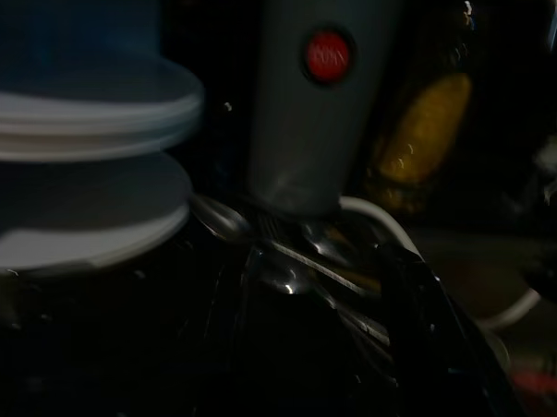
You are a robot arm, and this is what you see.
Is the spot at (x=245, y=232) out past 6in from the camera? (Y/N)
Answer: Y.
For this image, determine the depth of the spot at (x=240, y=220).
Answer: 12.7in.
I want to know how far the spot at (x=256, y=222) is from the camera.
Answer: 12.8in.
